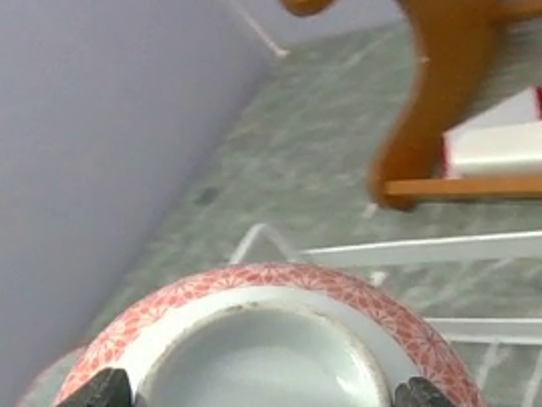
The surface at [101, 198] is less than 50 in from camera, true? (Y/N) Y
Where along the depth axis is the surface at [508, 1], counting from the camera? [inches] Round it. 23 in, roughly.
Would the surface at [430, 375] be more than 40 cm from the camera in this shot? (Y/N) N
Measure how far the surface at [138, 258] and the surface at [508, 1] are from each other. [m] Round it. It's about 0.41 m.
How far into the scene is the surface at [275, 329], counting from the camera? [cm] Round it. That's 15 cm.
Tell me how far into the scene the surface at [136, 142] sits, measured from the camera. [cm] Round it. Somewhere near 81 cm.
